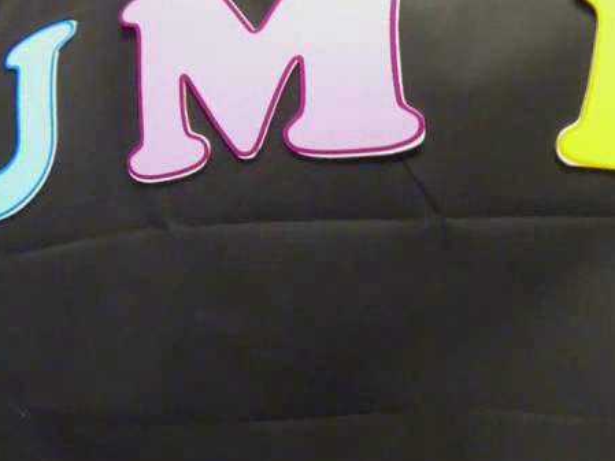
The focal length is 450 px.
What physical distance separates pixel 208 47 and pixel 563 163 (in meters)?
0.439

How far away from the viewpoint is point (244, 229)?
1.774ft

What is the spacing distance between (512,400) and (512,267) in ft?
0.804

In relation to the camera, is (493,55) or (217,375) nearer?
(493,55)

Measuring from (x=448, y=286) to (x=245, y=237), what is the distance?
0.256 metres

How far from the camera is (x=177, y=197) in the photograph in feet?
1.770

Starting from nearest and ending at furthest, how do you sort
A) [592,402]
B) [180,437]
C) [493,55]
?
[493,55]
[592,402]
[180,437]

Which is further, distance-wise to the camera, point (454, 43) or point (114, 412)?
point (114, 412)

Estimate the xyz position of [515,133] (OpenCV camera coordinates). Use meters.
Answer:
(0.219, -0.135, 0.457)

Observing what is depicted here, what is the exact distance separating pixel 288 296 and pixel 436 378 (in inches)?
9.51

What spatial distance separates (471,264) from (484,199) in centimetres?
9.4

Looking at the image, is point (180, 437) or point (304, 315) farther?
point (180, 437)

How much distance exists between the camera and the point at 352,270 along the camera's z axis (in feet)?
1.761

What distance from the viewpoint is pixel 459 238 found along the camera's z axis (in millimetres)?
503

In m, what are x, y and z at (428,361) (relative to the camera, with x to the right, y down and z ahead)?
(0.158, 0.201, 0.558)

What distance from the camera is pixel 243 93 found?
0.490 metres

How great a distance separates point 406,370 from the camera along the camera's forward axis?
1.860ft

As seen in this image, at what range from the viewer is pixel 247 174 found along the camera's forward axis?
51.9 cm

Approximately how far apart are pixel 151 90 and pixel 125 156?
0.314ft

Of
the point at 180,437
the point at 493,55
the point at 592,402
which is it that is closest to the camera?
the point at 493,55

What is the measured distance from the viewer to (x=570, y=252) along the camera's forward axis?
1.584 feet

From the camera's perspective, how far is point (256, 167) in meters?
0.515

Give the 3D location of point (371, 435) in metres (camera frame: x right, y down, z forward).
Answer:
(0.085, 0.355, 0.611)
